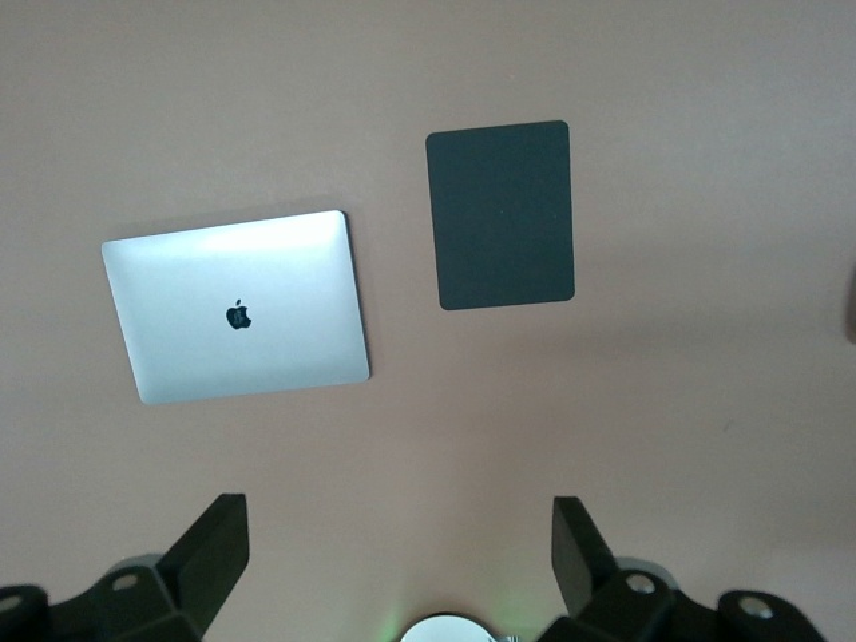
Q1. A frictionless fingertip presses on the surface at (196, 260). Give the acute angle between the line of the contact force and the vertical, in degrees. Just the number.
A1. 1

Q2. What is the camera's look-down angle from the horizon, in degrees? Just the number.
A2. 78

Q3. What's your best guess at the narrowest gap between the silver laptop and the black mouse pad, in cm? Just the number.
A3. 9.8

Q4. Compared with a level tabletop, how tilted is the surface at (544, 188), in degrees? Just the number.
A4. 0

